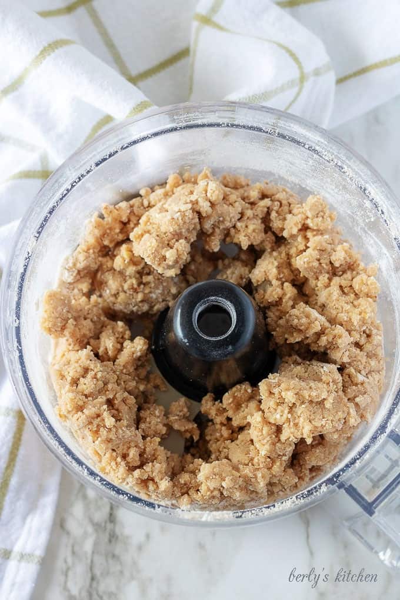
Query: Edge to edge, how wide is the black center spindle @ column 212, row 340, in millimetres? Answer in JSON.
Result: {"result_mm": 52}
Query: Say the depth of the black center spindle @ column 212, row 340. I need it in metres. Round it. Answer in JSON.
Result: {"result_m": 0.44}
